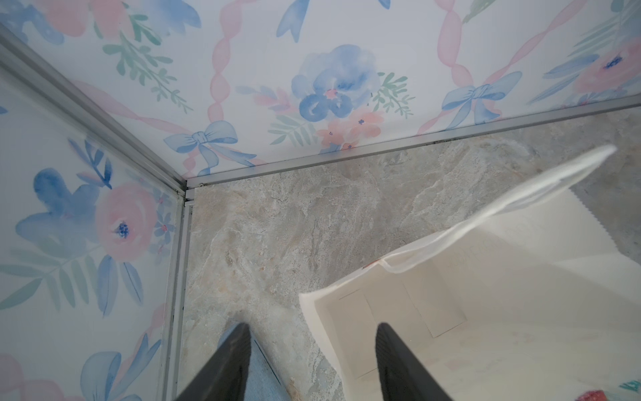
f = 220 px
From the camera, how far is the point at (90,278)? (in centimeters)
33.9 centimeters
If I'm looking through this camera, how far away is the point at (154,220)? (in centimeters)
48.1 centimeters
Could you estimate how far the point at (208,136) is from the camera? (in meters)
0.450 meters
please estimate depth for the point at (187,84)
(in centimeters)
35.0 centimeters
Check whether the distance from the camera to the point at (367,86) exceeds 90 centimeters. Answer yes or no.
No
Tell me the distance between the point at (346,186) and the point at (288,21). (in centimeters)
28.3 centimeters
